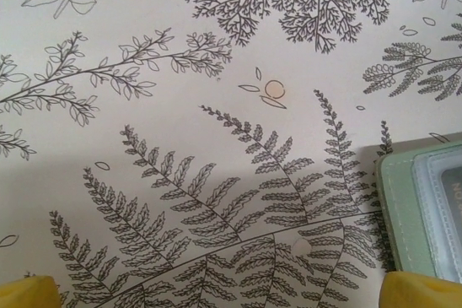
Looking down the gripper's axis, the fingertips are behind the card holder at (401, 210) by 0.025 meters.
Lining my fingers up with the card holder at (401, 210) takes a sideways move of 0.062 meters right.
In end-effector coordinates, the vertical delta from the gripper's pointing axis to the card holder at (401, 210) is 0.010 meters up.
